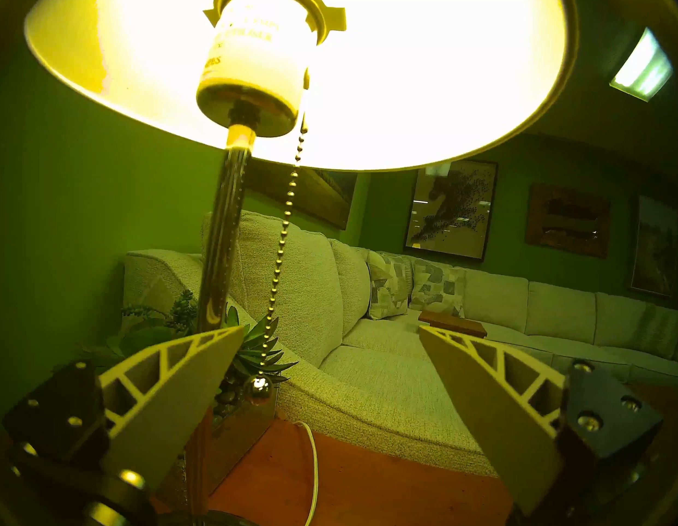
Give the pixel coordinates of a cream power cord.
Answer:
(316, 472)

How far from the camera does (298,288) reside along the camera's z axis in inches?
29.10

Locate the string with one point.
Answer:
(285, 224)

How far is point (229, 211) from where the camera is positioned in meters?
0.11

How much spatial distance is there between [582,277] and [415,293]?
176.0 cm

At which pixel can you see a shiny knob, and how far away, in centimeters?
[258, 385], 11.5 centimeters

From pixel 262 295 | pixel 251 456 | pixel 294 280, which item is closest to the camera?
pixel 251 456

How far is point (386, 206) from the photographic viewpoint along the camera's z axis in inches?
108.79

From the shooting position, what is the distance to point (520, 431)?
5.6 centimetres

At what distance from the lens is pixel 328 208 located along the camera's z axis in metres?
1.74

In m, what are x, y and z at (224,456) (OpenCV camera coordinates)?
(-0.122, 0.209, 0.255)

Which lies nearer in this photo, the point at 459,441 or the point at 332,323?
the point at 459,441

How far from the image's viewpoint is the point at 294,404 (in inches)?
16.49

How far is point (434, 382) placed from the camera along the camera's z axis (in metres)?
0.88

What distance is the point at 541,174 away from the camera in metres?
2.38

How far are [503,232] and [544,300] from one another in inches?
28.96

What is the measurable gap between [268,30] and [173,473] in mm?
324

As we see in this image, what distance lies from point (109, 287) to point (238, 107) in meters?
0.66

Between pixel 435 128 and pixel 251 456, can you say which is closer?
pixel 435 128

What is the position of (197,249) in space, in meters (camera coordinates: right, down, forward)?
(-0.431, -0.041, 0.776)
